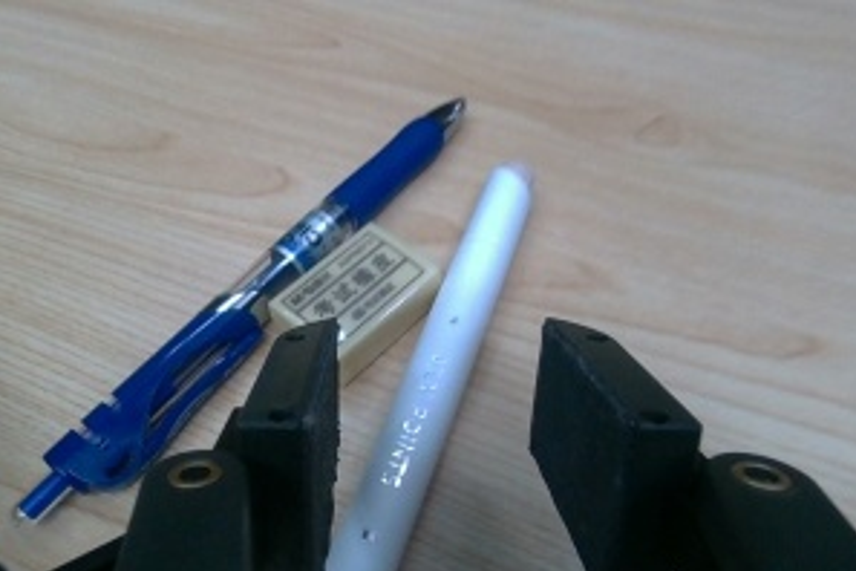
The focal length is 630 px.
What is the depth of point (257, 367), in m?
0.14
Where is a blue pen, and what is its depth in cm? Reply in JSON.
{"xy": [243, 310], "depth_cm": 13.8}
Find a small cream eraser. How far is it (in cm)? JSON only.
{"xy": [353, 292], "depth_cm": 13.5}
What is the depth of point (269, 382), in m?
0.08
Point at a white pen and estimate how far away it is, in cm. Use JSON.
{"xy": [433, 387], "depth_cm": 12.6}
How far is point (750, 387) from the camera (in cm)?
13.3
